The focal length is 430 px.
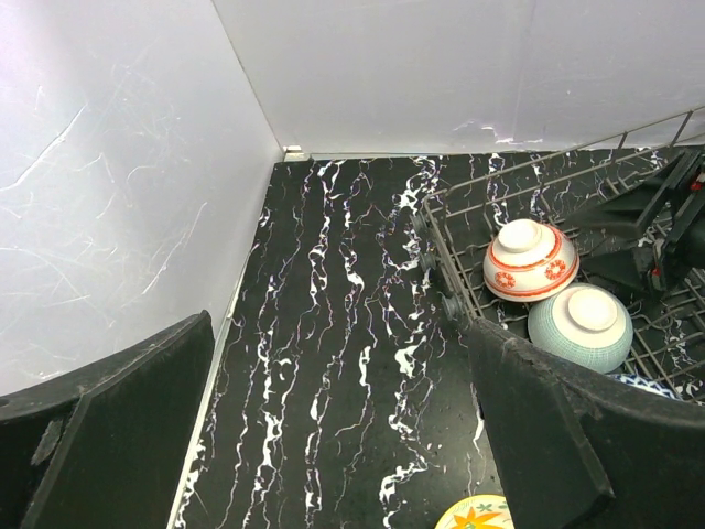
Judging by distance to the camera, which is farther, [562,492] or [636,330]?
[636,330]

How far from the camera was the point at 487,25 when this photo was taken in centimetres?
53.8

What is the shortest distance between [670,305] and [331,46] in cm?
54.8

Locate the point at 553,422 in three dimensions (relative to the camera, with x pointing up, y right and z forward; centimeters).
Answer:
(-3.1, 4.2, 8.7)

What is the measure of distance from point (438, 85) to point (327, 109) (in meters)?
0.179

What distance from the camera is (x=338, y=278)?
62.9cm

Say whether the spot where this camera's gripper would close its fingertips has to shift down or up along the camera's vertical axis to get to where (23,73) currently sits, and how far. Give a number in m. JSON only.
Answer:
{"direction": "up", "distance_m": 0.178}

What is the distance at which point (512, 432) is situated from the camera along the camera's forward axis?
0.352 feet

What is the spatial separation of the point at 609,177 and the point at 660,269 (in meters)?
0.248

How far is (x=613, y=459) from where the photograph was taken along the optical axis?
68 mm

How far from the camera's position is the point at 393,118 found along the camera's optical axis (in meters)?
0.684

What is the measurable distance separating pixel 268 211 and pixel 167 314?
251 millimetres

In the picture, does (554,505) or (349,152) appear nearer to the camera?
(554,505)

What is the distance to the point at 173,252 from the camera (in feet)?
1.799

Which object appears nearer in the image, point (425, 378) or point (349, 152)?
point (425, 378)

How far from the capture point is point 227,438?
547 mm

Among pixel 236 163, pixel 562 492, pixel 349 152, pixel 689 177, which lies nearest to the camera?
pixel 562 492

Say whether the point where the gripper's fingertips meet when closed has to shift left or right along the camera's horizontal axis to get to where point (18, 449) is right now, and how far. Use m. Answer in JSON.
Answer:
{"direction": "left", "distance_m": 0.045}

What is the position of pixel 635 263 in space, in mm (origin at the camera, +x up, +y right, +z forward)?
(4, 325, 478)

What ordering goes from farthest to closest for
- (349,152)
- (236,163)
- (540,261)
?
(349,152), (236,163), (540,261)

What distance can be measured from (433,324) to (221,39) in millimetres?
487

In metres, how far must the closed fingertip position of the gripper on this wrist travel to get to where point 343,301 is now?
0.461

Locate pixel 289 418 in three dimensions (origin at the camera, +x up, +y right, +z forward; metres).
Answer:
(-0.190, -0.070, 0.543)

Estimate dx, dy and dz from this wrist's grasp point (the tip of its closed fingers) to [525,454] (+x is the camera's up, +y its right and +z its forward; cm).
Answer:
(-2.5, 4.4, -4.9)

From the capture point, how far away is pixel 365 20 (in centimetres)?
55.9

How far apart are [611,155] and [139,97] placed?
0.645 meters

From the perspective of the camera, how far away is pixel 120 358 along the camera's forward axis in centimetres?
10.0
